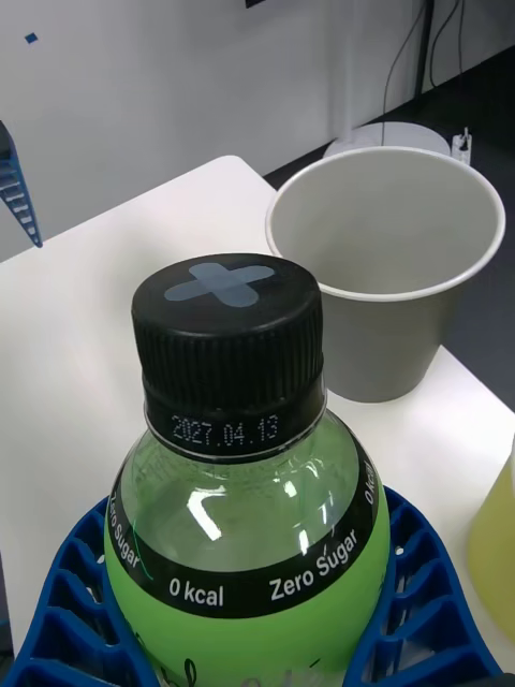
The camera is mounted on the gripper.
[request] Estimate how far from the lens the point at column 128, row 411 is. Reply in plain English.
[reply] In this image, the depth of the point at column 128, row 411 is roughly 58.0 centimeters.
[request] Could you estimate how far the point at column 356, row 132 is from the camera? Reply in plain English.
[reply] Seen from the camera, the point at column 356, row 132 lies at a depth of 212.2 centimeters.
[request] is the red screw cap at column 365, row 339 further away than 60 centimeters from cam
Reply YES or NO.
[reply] This photo doesn't show any red screw cap.
